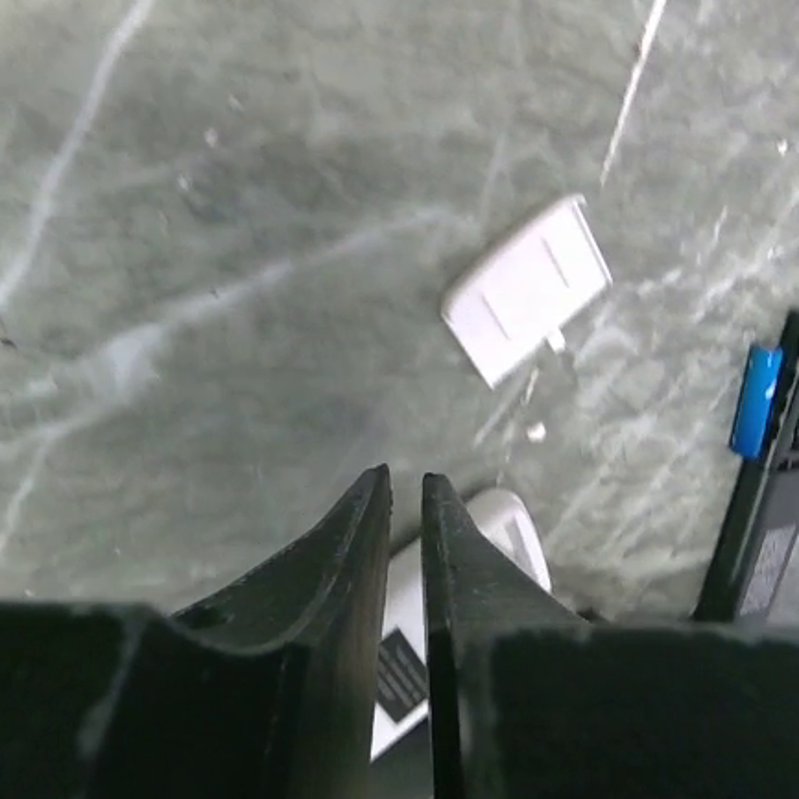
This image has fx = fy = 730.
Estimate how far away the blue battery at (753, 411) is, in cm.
28.1
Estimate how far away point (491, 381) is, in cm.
20.5
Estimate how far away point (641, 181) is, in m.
0.21
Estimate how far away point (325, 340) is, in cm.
17.9
